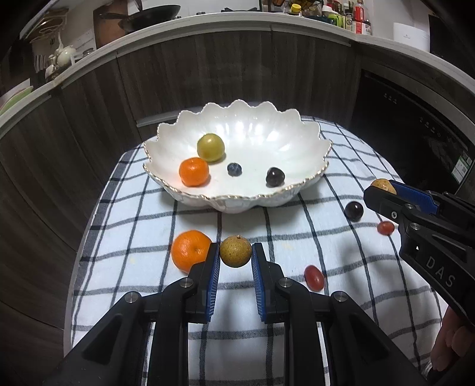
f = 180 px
Question: Turn this picture upside down. Is the red grape @ (314, 278) then on the right or left of the small speckled brown fruit @ (236, 251)?
Answer: left

Question: If a printer prints this photo starting from its top edge, which of the red grape @ (314, 278) or the blueberry @ (234, 169) gets printed first?
Answer: the blueberry

Question: Would pushing the yellow-green fruit @ (210, 148) away from the red grape @ (314, 278) send it rightward in this image?
Answer: no

Question: In the camera's view, should the gripper head left or right to get from the dark grape @ (354, 211) to the yellow-green fruit @ (210, 148)?
Answer: left

Question: If every pixel's x is replaced by image width minus x, does the blueberry @ (234, 169) then sit to the left or right of the dark grape @ (354, 211)?
Answer: right

